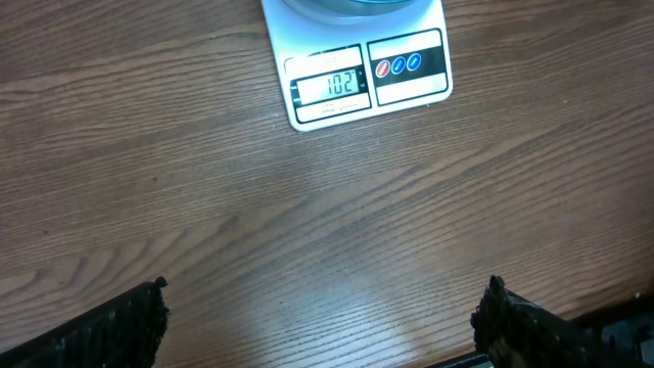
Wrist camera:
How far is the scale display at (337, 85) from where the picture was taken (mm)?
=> 292
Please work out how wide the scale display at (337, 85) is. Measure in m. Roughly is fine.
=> 0.02
